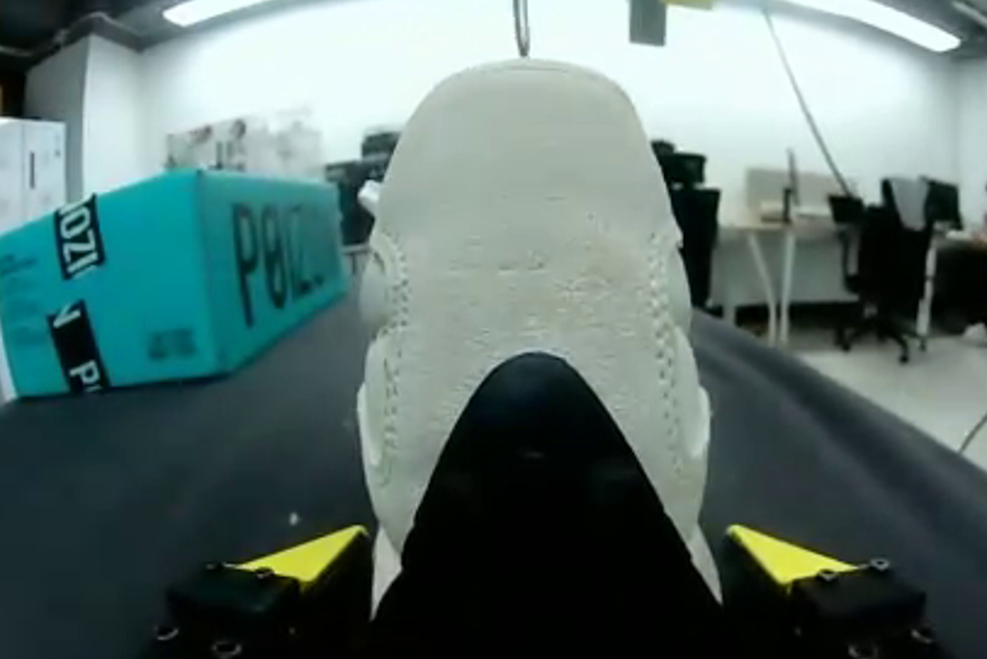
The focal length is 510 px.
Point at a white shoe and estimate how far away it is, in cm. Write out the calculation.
Location: (528, 237)
Endpoints: (373, 341), (686, 324)
Apparent span = sqrt((686 - 373)^2 + (341 - 324)^2) = 313 px
Actual span: about 5.5 cm
Depth = focal length * actual span / apparent span = 510 * 5.5 / 313 = 9.0 cm
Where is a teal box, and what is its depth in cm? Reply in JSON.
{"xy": [154, 280], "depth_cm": 29.6}
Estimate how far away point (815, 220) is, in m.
3.021
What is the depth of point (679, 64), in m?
2.969
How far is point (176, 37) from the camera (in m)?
2.454
